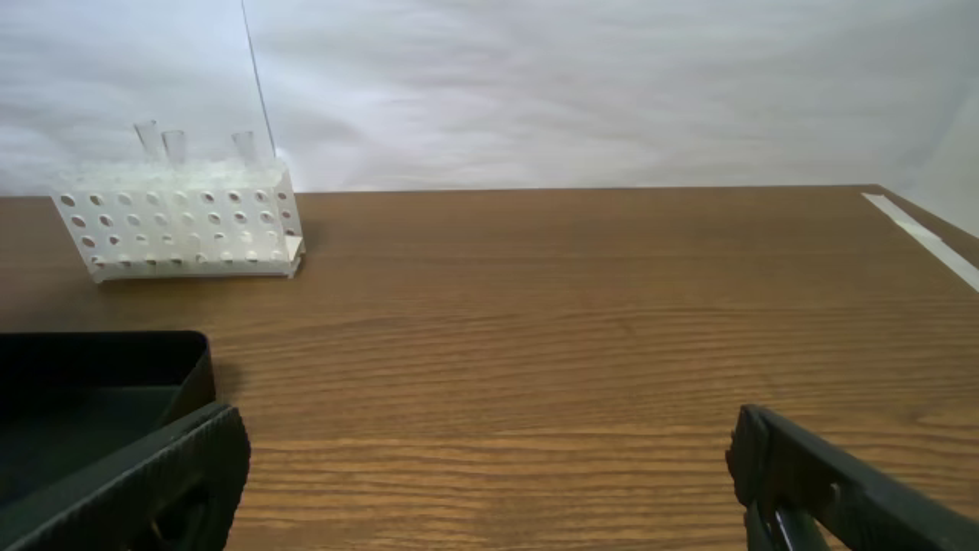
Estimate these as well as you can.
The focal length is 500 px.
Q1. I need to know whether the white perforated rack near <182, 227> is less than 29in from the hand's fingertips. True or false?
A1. True.

